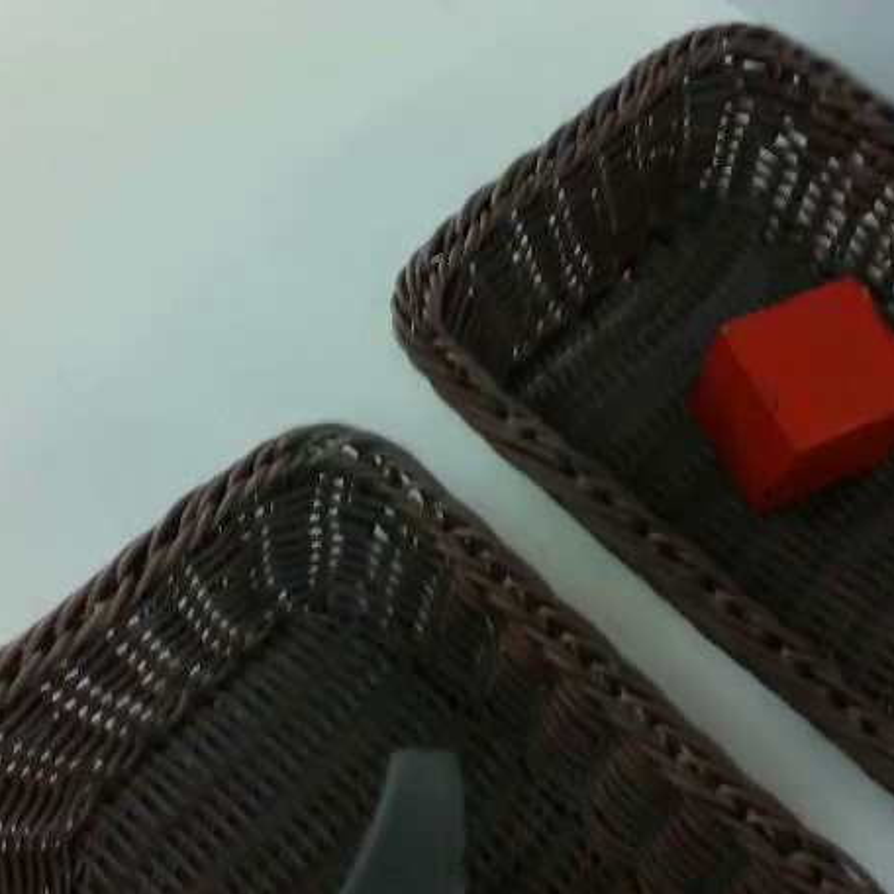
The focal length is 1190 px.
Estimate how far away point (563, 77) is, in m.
0.513
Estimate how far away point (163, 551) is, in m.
0.353
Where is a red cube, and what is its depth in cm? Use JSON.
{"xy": [814, 389], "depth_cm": 37.1}
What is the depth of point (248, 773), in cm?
37.7
